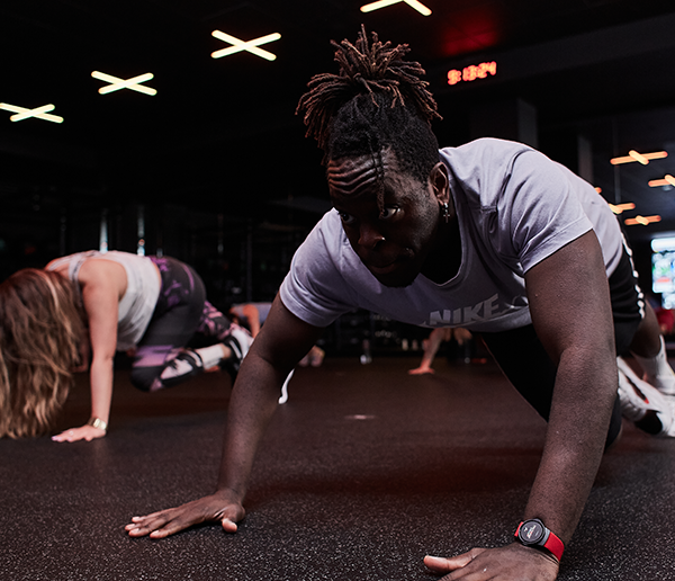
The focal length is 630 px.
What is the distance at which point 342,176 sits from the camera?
82 cm

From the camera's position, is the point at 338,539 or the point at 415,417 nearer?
the point at 338,539

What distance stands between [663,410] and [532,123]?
3476 mm

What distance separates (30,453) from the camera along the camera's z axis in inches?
70.2

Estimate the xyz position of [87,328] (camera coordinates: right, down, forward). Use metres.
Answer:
(-0.87, 0.13, 2.20)

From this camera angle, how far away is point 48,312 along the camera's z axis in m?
1.98

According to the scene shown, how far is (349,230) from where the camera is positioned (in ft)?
2.80

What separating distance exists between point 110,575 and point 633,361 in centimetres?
517

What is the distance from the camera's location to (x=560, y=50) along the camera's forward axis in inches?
162

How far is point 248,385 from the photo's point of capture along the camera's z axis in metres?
1.08

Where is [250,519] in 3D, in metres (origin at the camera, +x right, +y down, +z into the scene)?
(-0.15, 0.39, 1.07)

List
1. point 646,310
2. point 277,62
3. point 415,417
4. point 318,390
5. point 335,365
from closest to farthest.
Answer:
point 646,310, point 415,417, point 318,390, point 277,62, point 335,365

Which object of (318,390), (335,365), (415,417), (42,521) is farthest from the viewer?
(335,365)

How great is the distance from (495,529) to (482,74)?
12.7ft

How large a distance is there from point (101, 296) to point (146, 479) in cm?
78

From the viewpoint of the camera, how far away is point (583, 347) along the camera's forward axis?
0.76 meters

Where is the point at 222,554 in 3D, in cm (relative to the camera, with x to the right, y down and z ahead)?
(-16, 38, 90)

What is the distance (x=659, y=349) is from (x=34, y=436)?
1937 mm

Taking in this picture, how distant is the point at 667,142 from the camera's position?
595cm

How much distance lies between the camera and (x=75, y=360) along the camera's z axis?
207cm

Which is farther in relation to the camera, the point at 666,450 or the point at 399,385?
the point at 399,385

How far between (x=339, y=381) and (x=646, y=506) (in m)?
3.07

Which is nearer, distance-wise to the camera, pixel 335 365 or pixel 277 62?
pixel 277 62
